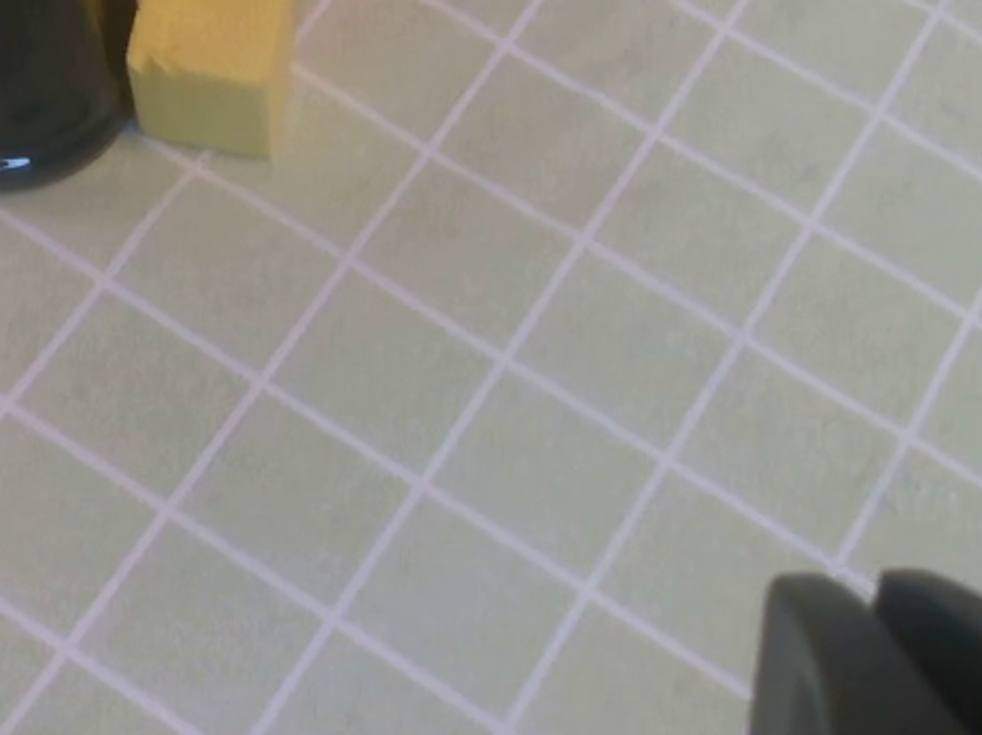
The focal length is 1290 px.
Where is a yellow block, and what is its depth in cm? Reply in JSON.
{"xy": [211, 41], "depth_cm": 31.8}
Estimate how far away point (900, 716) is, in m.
0.092
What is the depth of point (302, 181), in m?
0.350
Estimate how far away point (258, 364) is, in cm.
33.3
